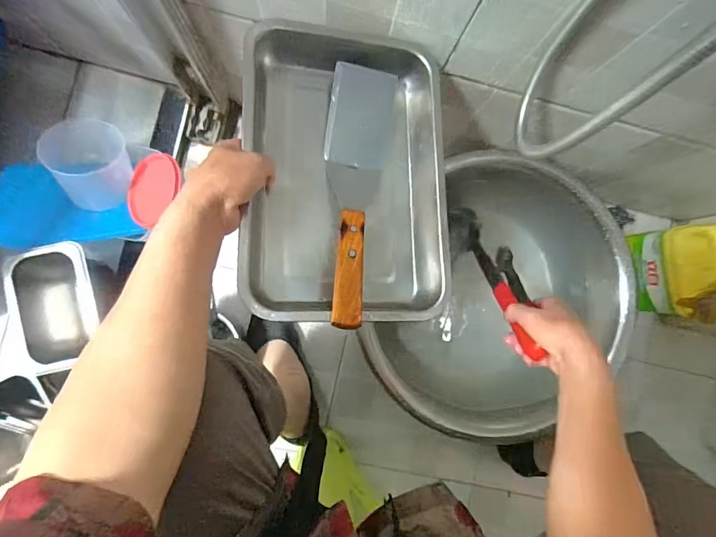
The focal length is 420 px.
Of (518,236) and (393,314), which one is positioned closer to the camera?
(393,314)

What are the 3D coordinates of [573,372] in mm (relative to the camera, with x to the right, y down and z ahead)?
(211, 102, 410)

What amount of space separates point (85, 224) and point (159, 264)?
439mm

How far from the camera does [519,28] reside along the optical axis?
1.374 ft

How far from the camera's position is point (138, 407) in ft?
0.876

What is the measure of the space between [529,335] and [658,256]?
40.4cm

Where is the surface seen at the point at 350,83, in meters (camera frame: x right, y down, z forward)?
(-0.008, -0.205, 0.465)

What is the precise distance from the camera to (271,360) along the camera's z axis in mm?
706

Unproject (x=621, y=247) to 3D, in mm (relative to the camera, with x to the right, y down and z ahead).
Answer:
(435, -34, 691)

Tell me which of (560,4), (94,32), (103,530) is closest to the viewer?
(103,530)

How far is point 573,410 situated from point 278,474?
28.6 cm

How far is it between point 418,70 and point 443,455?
0.688 metres

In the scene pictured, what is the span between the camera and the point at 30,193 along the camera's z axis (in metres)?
0.612

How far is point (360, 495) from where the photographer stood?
675 mm

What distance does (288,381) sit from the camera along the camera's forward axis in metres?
0.702

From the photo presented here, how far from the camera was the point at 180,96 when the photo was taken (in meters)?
0.733

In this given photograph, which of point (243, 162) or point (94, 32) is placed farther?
point (94, 32)

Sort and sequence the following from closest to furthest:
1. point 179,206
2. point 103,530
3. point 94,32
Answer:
point 103,530 < point 179,206 < point 94,32

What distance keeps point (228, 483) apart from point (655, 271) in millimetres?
734

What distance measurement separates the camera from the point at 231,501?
357 mm

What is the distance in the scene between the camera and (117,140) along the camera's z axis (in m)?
0.621

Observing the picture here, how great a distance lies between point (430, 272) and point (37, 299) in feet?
1.897

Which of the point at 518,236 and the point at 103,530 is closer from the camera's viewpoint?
the point at 103,530
